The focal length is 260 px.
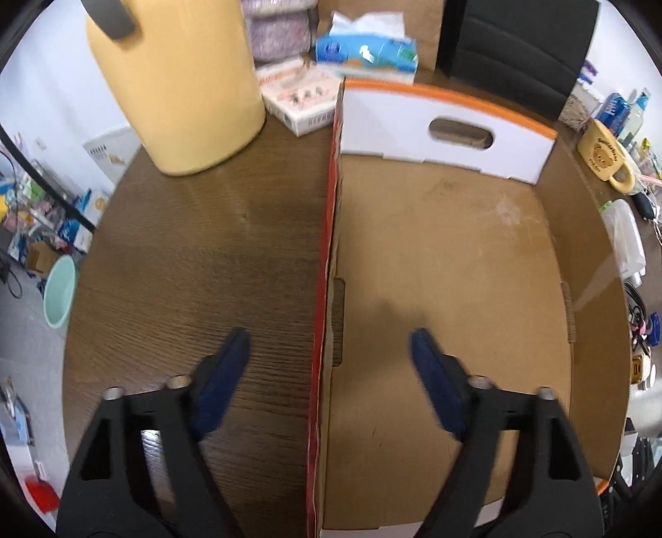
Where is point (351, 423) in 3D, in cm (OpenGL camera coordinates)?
(1.3, -9.8, -13.5)

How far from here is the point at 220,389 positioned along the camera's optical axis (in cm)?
7.5

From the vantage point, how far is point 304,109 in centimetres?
21.7

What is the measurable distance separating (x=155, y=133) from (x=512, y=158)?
0.32 m

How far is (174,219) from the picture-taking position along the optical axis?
0.20m

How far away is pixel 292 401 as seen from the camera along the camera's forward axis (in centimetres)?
14.1

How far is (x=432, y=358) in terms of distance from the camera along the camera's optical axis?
88 mm

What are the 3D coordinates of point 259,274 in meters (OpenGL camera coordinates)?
(-0.048, -0.008, -0.174)

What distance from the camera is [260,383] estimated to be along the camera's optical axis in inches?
5.73

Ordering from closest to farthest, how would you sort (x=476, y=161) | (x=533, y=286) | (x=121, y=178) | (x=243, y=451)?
(x=243, y=451) → (x=533, y=286) → (x=476, y=161) → (x=121, y=178)

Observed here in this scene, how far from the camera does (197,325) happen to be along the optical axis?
0.16 meters

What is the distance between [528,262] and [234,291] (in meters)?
0.24

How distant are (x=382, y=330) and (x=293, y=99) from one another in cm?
23.2

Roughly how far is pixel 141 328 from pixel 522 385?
0.970 feet

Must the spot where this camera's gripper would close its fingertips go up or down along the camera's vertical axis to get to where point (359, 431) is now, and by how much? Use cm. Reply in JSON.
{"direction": "down", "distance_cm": 6.8}

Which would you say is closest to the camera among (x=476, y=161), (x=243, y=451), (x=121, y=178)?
(x=243, y=451)

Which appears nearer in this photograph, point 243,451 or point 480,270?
point 243,451

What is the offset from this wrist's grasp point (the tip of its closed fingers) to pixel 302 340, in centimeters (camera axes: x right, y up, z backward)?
(-1.7, -1.3, -2.6)

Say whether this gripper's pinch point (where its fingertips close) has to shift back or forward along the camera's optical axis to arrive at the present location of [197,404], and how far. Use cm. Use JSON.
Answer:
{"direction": "back", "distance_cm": 6.8}

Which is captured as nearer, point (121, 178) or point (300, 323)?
point (300, 323)

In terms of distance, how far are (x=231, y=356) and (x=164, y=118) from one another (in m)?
0.19

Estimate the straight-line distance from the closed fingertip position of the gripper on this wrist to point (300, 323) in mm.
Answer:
35

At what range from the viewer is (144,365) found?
0.485 ft

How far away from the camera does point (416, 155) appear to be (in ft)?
0.67

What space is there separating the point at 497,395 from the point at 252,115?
0.894 ft

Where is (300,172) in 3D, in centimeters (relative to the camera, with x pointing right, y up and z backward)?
(-2.5, 7.7, -20.9)

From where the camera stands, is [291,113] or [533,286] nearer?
[533,286]
